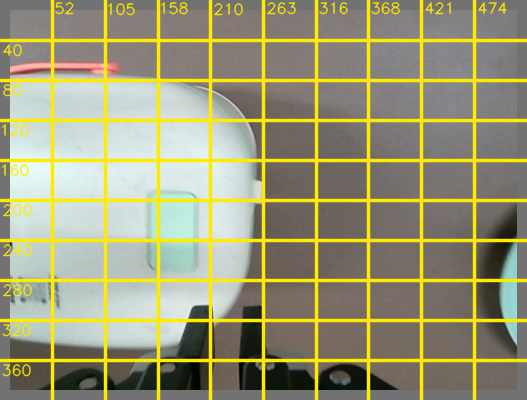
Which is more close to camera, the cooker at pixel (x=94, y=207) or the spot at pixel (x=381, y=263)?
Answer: The cooker at pixel (x=94, y=207)
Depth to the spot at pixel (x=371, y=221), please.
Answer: ~42cm
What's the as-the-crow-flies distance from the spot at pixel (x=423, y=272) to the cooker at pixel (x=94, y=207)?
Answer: ~32cm
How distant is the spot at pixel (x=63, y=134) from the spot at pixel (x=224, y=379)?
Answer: ~32cm
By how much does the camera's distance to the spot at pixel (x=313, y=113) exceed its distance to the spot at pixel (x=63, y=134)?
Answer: ~17cm
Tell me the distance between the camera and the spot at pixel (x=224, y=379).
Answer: ~46cm
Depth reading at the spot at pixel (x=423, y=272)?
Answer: ~43cm
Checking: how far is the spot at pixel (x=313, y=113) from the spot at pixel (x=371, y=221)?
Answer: ~11cm
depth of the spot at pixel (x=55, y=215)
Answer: ~24cm
